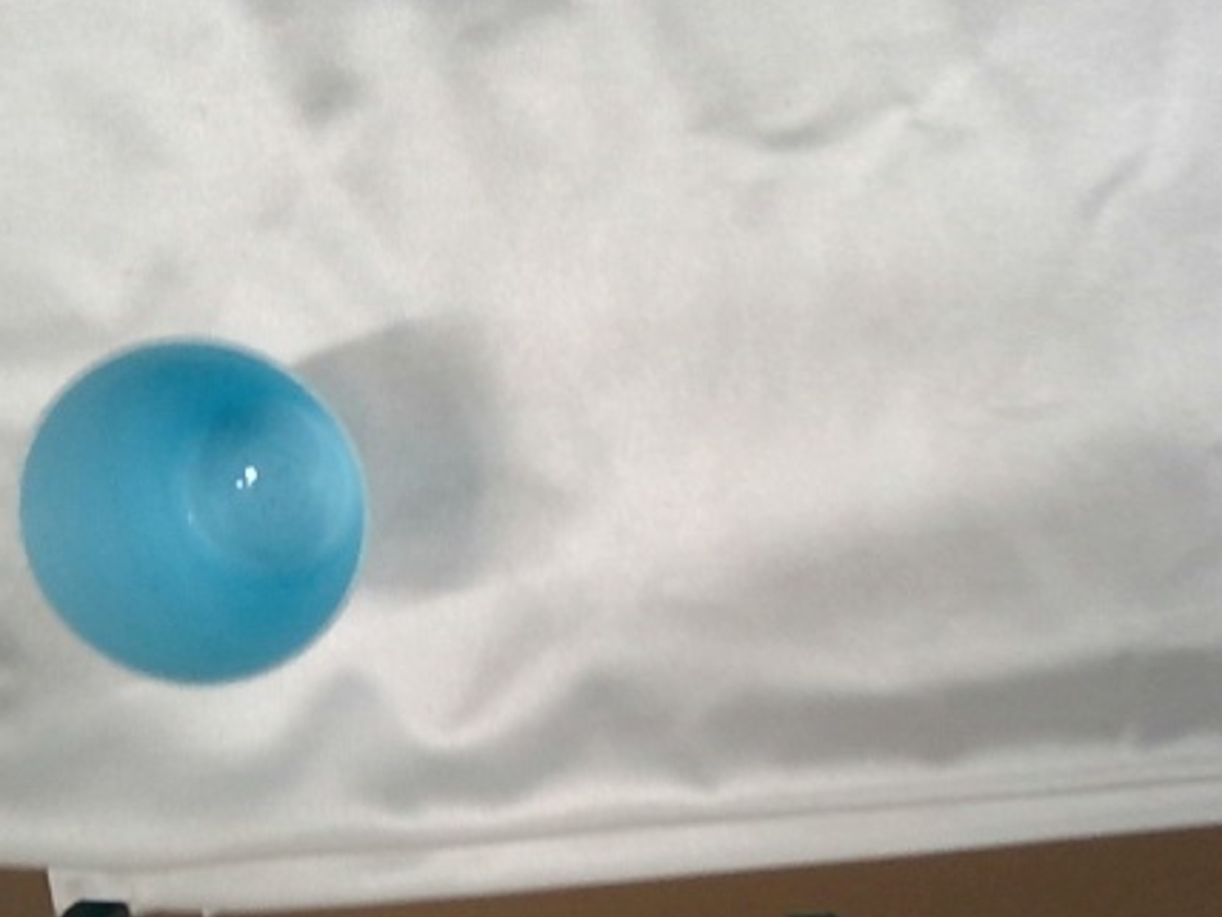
[request] Which side of the image would the cloth at column 846, row 287 move toward on its way to the small bright-blue plastic cup, the left or the right?
[reply] left
[request] With the cloth at column 846, row 287 as the fixed target, is the small bright-blue plastic cup moved down or up in the image?
[reply] up
[request] Is the small bright-blue plastic cup narrow enough to fit in a gripper that opens to 3.8 inches? (yes/no)
[reply] Yes
